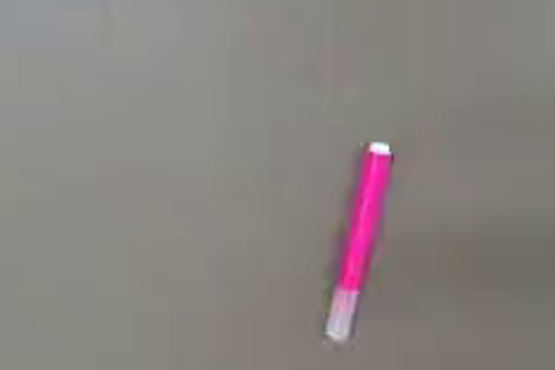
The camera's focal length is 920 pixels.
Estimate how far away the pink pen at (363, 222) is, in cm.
60.4
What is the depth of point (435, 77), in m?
0.589
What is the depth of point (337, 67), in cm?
58.9
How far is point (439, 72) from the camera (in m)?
0.589
